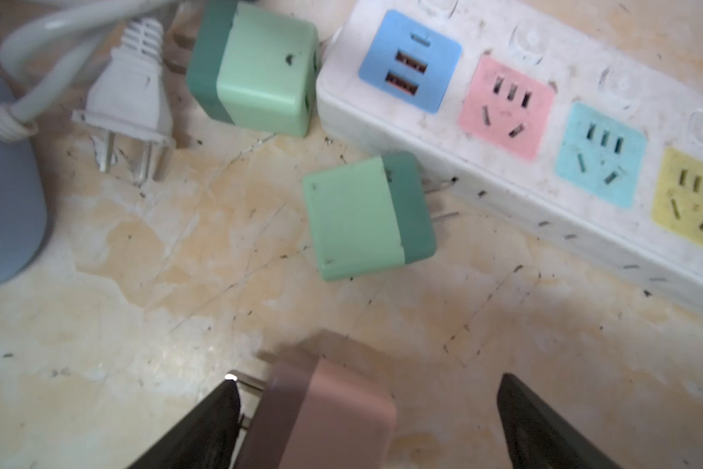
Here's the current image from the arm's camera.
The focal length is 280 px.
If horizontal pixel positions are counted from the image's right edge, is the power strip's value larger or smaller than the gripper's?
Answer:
smaller
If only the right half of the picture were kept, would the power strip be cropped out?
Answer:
no
